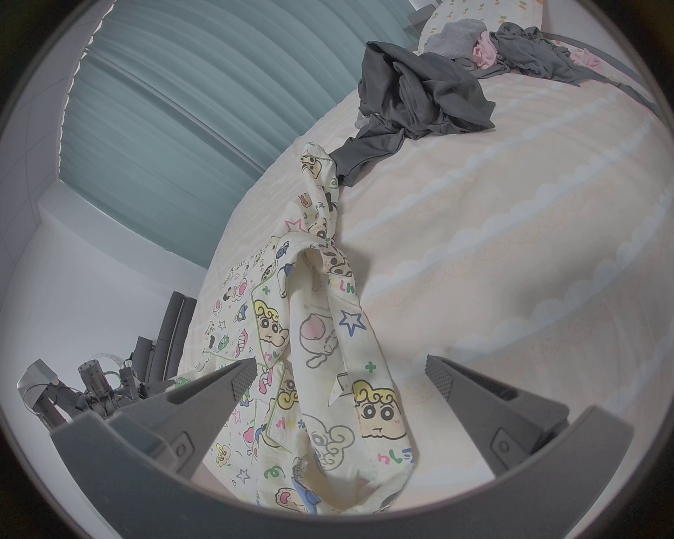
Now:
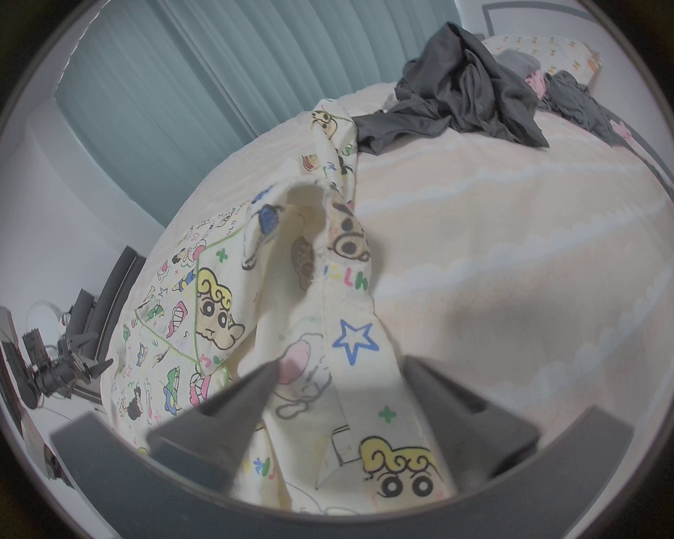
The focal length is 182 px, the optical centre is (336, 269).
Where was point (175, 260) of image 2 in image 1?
[225, 298]
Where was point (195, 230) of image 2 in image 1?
[235, 270]
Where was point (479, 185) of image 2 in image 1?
[422, 198]
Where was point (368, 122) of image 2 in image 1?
[339, 160]
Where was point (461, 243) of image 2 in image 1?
[403, 253]
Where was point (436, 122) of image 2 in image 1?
[395, 136]
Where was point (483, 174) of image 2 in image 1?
[426, 185]
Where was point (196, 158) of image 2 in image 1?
[215, 202]
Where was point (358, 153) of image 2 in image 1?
[339, 186]
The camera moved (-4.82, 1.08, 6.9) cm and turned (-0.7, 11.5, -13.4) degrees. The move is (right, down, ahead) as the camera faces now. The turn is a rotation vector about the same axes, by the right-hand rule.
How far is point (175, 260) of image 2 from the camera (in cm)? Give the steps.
Same point in image 1: (225, 298)
Lens distortion: too large to triangulate
Depth by eye: about 29.2 cm
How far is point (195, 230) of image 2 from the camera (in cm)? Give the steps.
Same point in image 1: (235, 270)
Lens distortion: too large to triangulate
Depth by eye: about 34.4 cm
